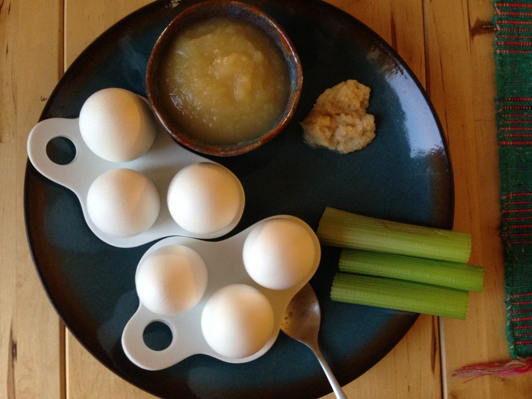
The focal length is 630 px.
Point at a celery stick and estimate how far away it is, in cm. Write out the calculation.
Position in the image: (392, 237)
Edge pixels: (318, 225), (469, 249)
Span in the image = √((469 - 318)² + (249 - 225)²) = 153 px
True span ≈ 9.4 cm
Distance = focal length × true span / span in the image = 630 × 9.4 / 153 = 38.7 cm
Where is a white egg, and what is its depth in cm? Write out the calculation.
Position in the image: (204, 198)
Edge pixels: (167, 198), (243, 198)
Span in the image = 243 - 167 = 76 px
True span ≈ 4.4 cm
Distance = focal length × true span / span in the image = 630 × 4.4 / 76 = 36.5 cm
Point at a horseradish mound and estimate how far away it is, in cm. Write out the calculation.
Position in the image: (341, 118)
Edge pixels: (316, 146), (369, 87)
Span in the image = √((369 - 316)² + (146 - 87)²) = 79 px
True span ≈ 4.9 cm
Distance = focal length × true span / span in the image = 630 × 4.9 / 79 = 39.1 cm
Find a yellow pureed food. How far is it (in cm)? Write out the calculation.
Position in the image: (225, 81)
Edge pixels: (181, 35), (269, 128)
Span in the image = √((269 - 181)² + (128 - 35)²) = 128 px
True span ≈ 7.4 cm
Distance = focal length × true span / span in the image = 630 × 7.4 / 128 = 36.4 cm
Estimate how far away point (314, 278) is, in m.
0.40
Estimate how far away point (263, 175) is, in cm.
39.9
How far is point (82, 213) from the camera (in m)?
0.39
